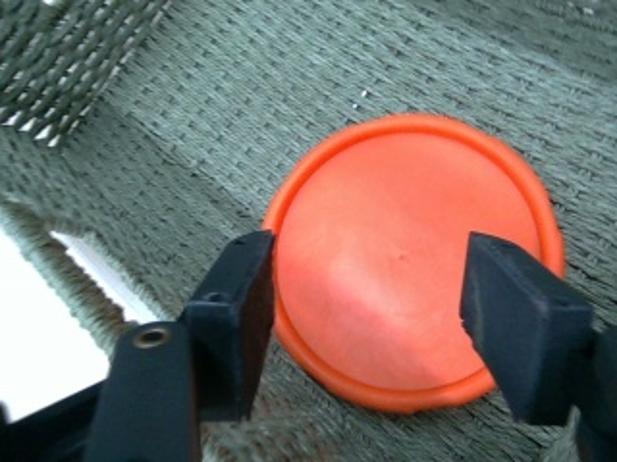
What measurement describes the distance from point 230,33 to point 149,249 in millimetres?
166

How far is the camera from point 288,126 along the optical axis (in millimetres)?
272

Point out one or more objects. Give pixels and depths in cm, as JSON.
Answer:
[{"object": "orange disc", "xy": [411, 256], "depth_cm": 21.0}]

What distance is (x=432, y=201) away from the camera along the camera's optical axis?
211 mm

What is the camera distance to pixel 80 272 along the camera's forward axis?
0.162 meters

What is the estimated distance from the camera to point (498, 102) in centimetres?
22.8

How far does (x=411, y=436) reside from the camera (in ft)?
0.671

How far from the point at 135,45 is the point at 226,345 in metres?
0.325

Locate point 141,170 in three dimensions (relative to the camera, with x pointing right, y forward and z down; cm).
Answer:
(-11.8, 30.4, -4.3)

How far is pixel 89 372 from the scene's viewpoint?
0.286m

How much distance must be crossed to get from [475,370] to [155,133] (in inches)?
10.27

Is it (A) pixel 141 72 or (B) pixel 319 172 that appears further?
(A) pixel 141 72

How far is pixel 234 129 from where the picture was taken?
0.288 m

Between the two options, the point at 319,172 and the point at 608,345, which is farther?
the point at 319,172

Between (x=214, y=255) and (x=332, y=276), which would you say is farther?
(x=214, y=255)

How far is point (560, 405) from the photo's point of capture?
0.234ft

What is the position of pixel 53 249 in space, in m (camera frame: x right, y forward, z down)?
(-0.098, 0.165, 0.007)

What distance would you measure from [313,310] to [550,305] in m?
0.158
